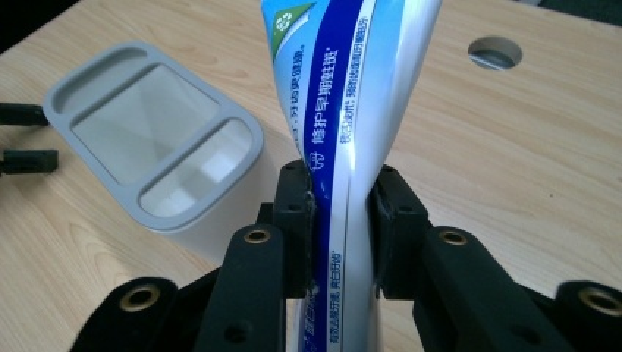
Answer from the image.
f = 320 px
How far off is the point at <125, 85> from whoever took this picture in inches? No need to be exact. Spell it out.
eight inches
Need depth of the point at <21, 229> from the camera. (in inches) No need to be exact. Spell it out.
eleven inches
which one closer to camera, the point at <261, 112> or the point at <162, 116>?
the point at <162, 116>
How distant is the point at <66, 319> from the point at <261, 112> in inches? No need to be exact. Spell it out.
nine inches
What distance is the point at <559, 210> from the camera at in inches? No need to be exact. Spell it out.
nine inches
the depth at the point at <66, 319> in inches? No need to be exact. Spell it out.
ten inches
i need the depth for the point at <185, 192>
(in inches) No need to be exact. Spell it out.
six inches
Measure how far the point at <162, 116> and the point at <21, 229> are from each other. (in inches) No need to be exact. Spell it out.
nine inches
